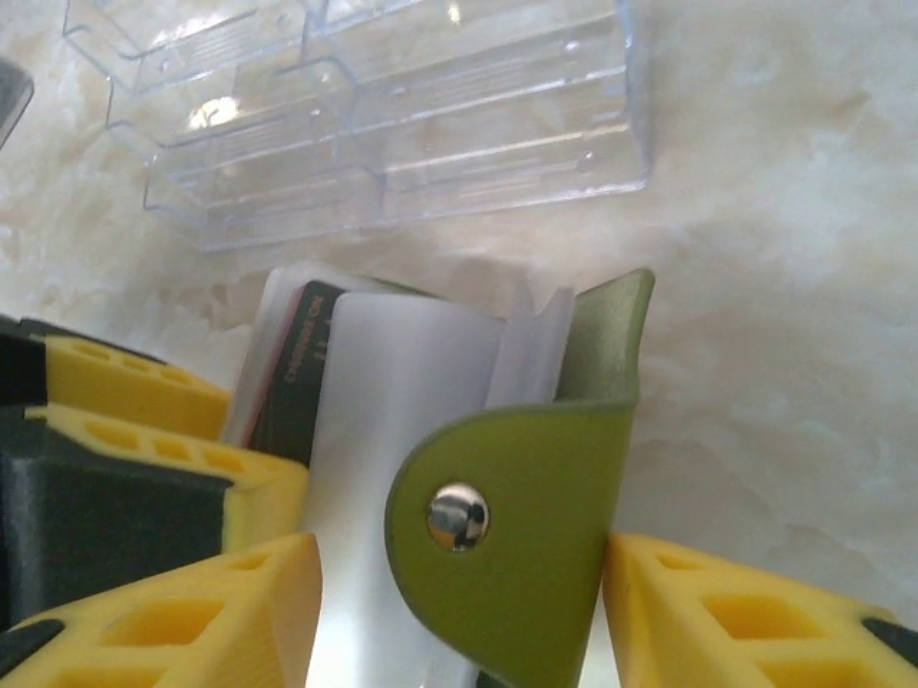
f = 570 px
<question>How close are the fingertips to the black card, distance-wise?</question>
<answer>Distance is 7.6 centimeters.</answer>
